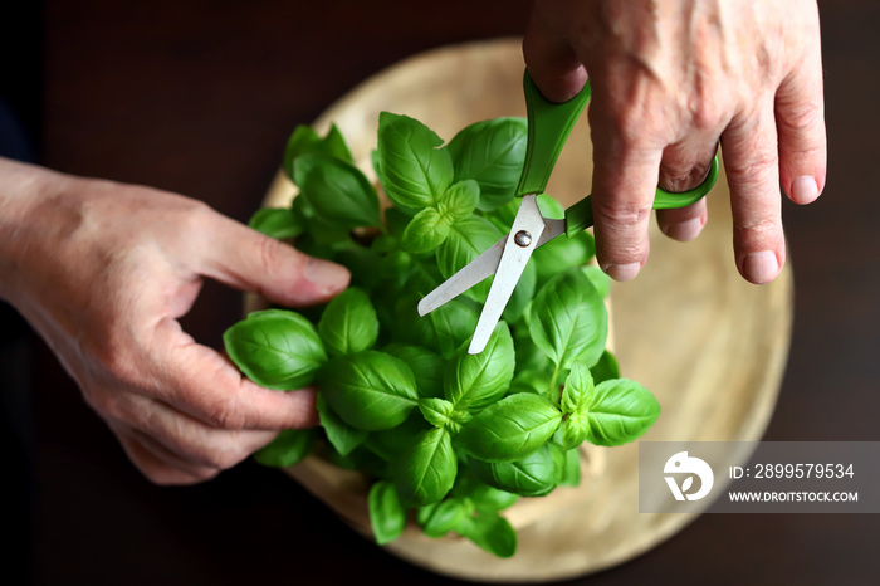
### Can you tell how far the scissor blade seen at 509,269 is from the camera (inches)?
18.1 in

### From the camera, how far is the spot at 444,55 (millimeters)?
670 mm

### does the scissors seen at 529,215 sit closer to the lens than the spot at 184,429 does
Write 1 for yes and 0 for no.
1

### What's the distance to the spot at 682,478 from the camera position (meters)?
0.631 m

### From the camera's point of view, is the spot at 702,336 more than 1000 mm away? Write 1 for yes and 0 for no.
0

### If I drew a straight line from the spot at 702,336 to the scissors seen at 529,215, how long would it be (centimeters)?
24.0 cm

